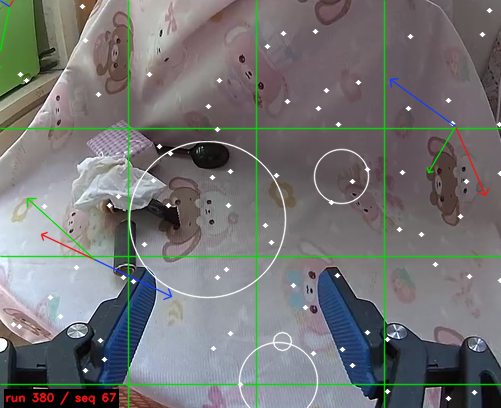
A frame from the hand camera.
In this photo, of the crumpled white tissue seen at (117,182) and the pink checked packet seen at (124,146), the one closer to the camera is the crumpled white tissue.
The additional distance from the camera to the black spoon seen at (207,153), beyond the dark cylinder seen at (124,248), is 0.090 m.
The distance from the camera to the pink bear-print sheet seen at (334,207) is 0.264 m.
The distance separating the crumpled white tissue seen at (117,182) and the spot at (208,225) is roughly 0.085 m.
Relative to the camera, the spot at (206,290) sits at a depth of 0.197 m.
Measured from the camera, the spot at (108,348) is 0.067 m away.
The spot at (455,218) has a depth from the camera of 0.256 m.
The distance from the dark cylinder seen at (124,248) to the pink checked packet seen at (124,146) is 0.114 m.
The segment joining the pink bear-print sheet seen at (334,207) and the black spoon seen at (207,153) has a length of 0.136 m.
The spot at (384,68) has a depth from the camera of 0.210 m.
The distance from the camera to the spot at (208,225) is 0.242 m.
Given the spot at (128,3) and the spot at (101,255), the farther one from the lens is the spot at (128,3).
